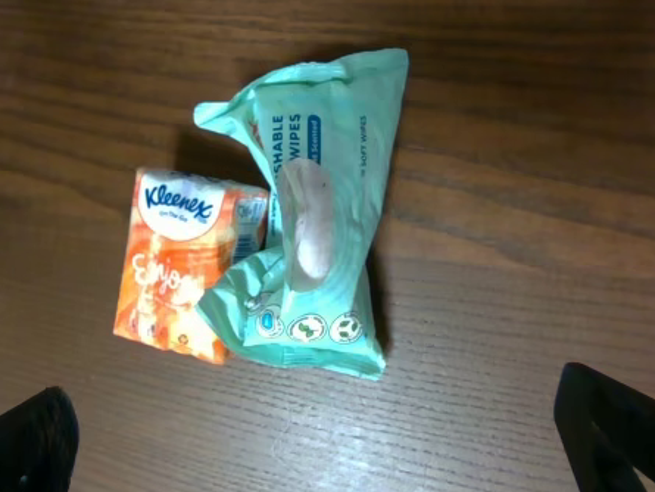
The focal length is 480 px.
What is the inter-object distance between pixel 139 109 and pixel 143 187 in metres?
0.056

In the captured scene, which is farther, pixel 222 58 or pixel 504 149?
pixel 222 58

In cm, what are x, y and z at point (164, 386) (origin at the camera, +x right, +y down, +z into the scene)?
(-8.0, 6.9, 23.0)

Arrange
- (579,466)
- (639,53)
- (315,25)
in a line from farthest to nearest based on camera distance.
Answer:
1. (315,25)
2. (639,53)
3. (579,466)

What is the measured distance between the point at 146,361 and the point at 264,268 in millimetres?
93

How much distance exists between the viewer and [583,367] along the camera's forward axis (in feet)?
0.301

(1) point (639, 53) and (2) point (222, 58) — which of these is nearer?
(1) point (639, 53)

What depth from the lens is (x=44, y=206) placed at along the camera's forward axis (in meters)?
0.238

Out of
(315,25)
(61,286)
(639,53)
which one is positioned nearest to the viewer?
(639,53)

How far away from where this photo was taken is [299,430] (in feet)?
0.711

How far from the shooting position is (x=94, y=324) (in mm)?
237

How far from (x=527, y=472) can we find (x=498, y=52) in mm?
167

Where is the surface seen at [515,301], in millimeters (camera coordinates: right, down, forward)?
(74, 22, 192)

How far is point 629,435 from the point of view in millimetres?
77

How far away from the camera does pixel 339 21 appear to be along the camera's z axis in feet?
0.650

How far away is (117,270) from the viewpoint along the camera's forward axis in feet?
0.758

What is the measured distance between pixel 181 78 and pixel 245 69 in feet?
0.103

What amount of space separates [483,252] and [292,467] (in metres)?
0.129

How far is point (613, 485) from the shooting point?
0.084 metres

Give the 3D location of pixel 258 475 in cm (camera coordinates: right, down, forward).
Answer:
(-3.3, 10.8, 22.3)

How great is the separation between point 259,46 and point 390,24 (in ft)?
0.185

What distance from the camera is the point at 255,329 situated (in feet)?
0.569
